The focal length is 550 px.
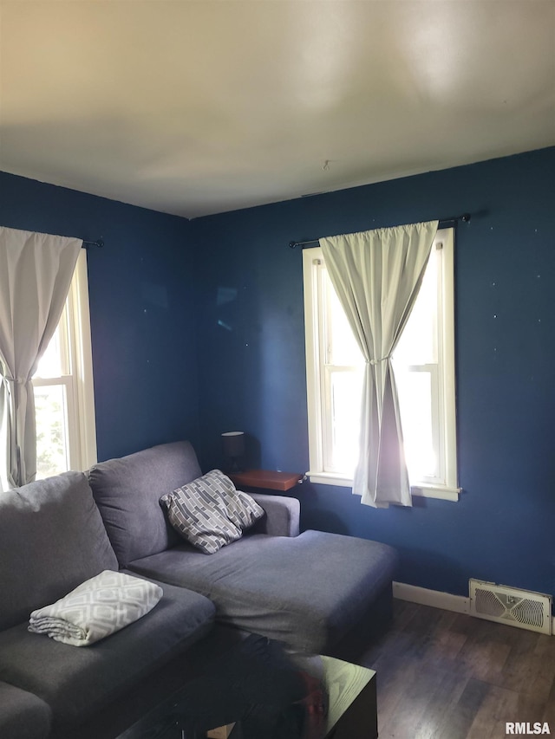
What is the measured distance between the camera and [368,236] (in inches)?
126

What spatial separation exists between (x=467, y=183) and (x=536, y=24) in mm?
1355

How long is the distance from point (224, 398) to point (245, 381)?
0.77 ft

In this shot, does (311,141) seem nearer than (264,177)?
Yes

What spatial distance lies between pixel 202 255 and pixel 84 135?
1636mm

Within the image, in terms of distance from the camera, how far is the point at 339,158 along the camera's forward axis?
9.29 ft

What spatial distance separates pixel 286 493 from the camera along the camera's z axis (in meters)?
3.64

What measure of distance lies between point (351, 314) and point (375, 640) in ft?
5.81

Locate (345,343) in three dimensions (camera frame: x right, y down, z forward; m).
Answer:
(0.43, -0.16, 3.51)

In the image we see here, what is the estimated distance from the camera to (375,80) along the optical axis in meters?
1.97

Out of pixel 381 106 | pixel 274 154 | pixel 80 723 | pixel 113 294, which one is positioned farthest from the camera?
pixel 113 294

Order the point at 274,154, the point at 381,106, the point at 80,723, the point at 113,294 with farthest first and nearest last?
the point at 113,294 > the point at 274,154 > the point at 381,106 > the point at 80,723

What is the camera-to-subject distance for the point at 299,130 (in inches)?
95.3

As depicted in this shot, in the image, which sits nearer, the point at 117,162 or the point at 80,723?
the point at 80,723

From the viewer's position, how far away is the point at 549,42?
1.75 m

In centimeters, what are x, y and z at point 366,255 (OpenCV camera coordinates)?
(52, -66, 321)

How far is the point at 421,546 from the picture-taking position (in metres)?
3.22

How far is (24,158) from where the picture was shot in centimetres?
265

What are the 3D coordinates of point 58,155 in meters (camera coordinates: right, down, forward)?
(-1.04, -1.01, 2.62)

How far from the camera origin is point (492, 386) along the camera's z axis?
9.73 ft

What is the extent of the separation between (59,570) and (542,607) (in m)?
2.39

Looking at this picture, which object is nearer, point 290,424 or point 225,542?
point 225,542

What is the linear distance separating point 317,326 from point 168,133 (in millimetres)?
1546
